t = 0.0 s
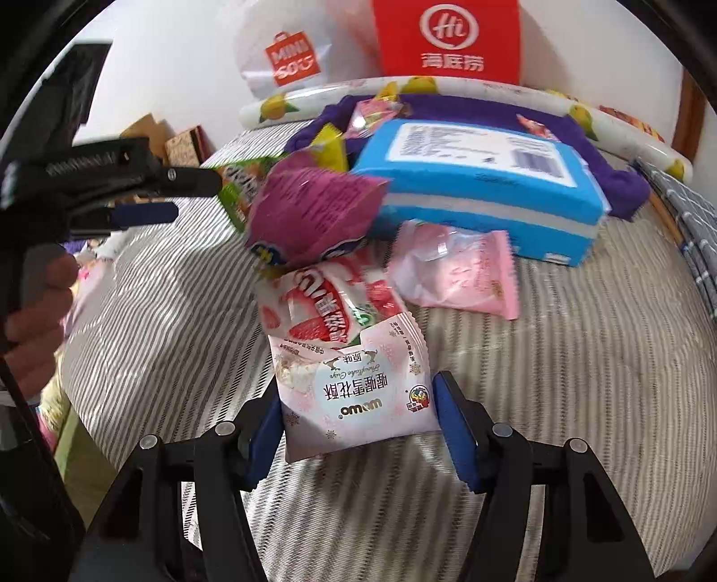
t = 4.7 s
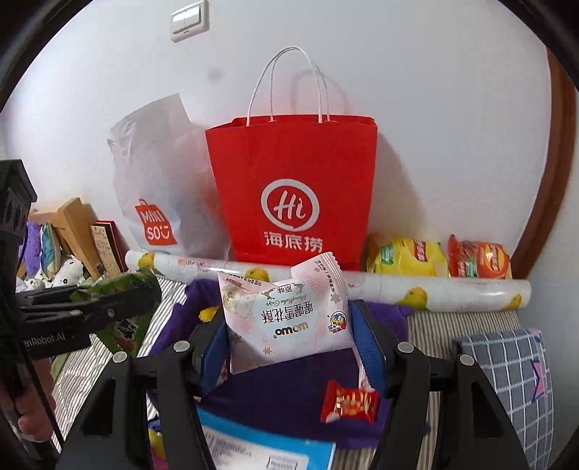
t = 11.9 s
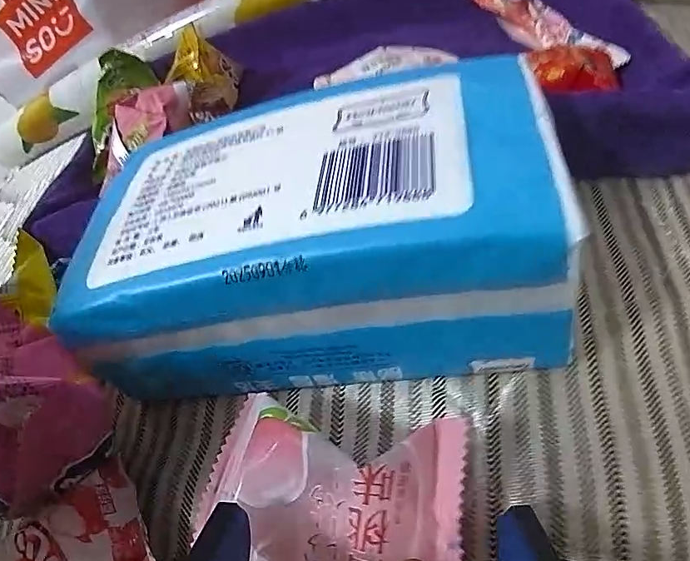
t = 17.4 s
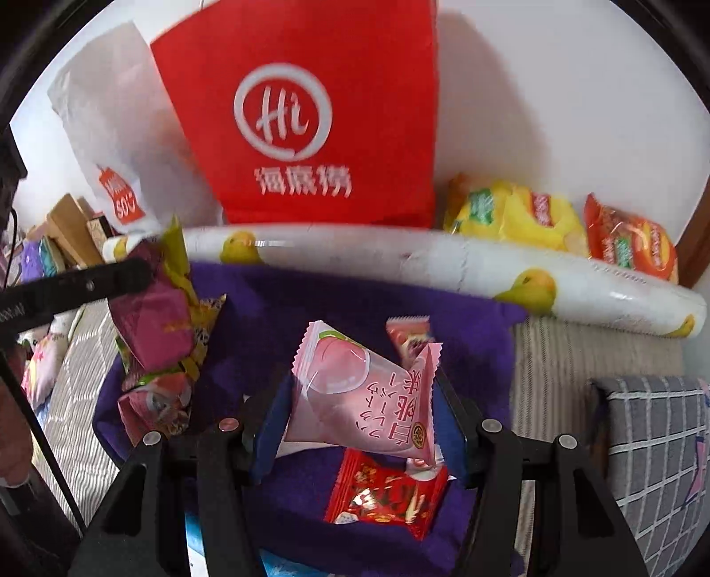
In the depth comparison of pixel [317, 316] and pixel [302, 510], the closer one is pixel [302, 510].
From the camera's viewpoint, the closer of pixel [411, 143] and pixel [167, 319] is pixel [167, 319].
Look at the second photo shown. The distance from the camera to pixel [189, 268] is 36 centimeters.
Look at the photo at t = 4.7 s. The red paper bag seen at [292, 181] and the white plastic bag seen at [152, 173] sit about 22 centimeters from each other.
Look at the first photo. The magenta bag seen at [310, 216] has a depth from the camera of 13 centimeters.
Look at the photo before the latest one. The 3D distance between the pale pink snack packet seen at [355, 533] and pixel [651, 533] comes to 8 centimeters.
